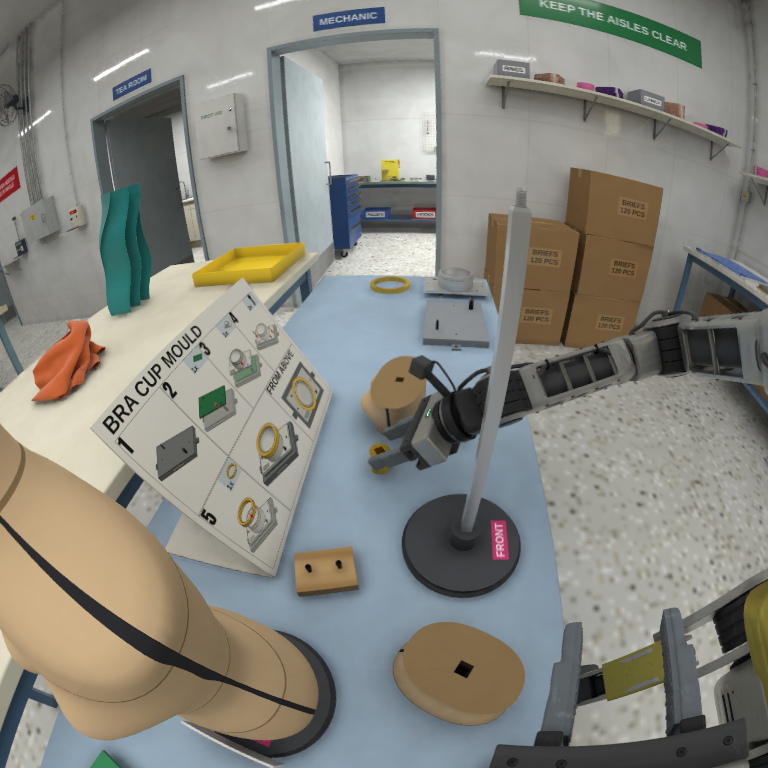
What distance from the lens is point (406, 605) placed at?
1.313ft

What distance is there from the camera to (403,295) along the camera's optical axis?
120.0cm

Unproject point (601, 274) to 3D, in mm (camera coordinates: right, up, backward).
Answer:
(1382, 696, -1957)

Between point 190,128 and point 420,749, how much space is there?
3.432 m

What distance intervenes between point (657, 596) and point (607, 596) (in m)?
0.222

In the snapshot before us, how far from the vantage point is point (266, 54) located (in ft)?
5.729

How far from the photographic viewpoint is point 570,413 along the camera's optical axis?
1749mm

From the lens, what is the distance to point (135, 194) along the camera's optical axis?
83.4 centimetres

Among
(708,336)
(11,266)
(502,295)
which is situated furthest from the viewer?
(11,266)

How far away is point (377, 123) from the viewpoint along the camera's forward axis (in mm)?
4564

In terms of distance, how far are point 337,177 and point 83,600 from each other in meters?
4.471

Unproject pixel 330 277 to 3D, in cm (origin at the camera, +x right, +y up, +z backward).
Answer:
(-21.1, 42.1, -138.7)

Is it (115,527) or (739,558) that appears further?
(739,558)

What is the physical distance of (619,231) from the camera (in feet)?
5.824

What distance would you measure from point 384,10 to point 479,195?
1.534 metres

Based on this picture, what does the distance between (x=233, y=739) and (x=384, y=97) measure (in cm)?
621.4

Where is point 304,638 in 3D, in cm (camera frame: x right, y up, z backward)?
(-9.7, -31.2, -36.3)

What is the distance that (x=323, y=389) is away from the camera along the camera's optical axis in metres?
0.734

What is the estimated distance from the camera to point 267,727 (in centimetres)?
16.7

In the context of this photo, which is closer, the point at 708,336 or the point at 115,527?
the point at 115,527

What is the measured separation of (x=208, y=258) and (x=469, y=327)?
2.689 metres

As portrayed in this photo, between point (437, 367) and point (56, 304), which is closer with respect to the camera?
point (437, 367)

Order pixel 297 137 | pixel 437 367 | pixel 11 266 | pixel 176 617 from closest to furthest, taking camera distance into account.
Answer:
pixel 176 617
pixel 437 367
pixel 297 137
pixel 11 266
